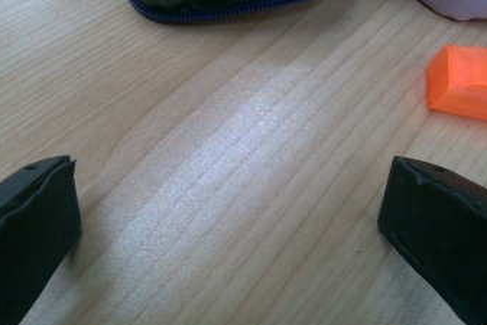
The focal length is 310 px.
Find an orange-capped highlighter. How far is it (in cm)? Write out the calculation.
Position in the image: (470, 71)
Edge pixels: (469, 115), (475, 47)
Size in the image = sqrt((475 - 469)**2 + (115 - 47)**2) = 68 px
Real size ~ 2.3 cm
Distance = focal length * real size / size in the image = 310 * 2.3 / 68 = 10.5 cm
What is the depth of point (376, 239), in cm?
9.6
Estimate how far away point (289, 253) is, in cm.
9.4
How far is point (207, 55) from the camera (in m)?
0.123
